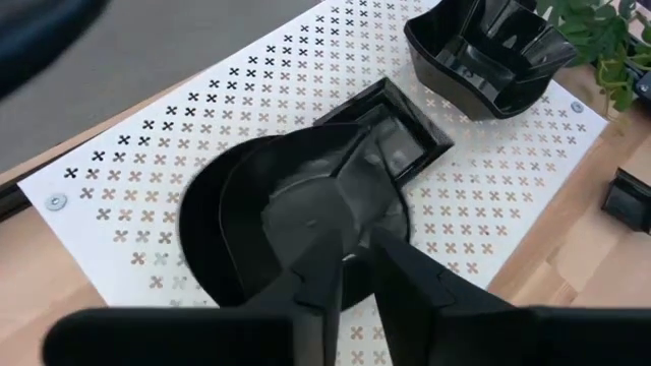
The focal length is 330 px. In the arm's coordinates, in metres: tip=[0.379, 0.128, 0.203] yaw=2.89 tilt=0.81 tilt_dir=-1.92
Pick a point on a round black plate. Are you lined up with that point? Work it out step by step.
Round black plate: at (295, 220)
Spot straight below the gripper: (333, 283)
Gap right in the image ~ -0.021 m
Gap up in the image ~ 0.027 m
Image right, in the arm's axes = (cos(yaw), sin(yaw)) = (cos(2.89), sin(2.89)) = (-0.969, 0.249)
Image up, in the arm's axes = (-sin(yaw), cos(yaw)) = (-0.249, -0.969)
Move = gap right * image right + gap up * image up = -0.021 * (-0.969, 0.249) + 0.027 * (-0.249, -0.969) = (0.014, -0.031) m
Target = tip + move = (0.379, 0.128) + (0.014, -0.031) = (0.393, 0.097) m
Length of the move = sqrt(0.014**2 + (-0.031)**2) = 0.034 m
Lined up (within 0.02 m)? 0.034 >= 0.02, so no
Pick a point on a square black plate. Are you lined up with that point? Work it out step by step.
Square black plate: at (392, 128)
Spot straight below the gripper: (333, 283)
Gap right in the image ~ 0.037 m
Gap up in the image ~ 0.094 m
Image right, in the arm's axes = (cos(yaw), sin(yaw)) = (cos(2.89), sin(2.89)) = (-0.969, 0.249)
Image up, in the arm's axes = (-sin(yaw), cos(yaw)) = (-0.249, -0.969)
Move = gap right * image right + gap up * image up = 0.037 * (-0.969, 0.249) + 0.094 * (-0.249, -0.969) = (-0.059, -0.082) m
Target = tip + move = (0.379, 0.128) + (-0.059, -0.082) = (0.320, 0.046) m
Length of the move = sqrt((-0.059)**2 + (-0.082)**2) = 0.101 m
Lined up (within 0.02 m)? 0.101 >= 0.02, so no
